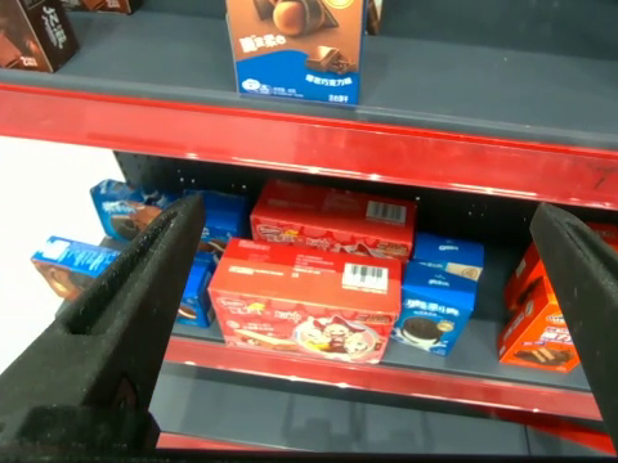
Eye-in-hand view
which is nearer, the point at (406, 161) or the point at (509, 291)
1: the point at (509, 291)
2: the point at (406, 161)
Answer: 2
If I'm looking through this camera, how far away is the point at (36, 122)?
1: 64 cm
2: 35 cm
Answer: 2
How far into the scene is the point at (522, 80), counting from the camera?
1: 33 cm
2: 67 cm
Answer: 1
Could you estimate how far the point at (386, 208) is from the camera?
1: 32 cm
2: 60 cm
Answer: 2
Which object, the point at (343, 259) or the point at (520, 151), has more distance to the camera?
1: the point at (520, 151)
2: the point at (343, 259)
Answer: 2
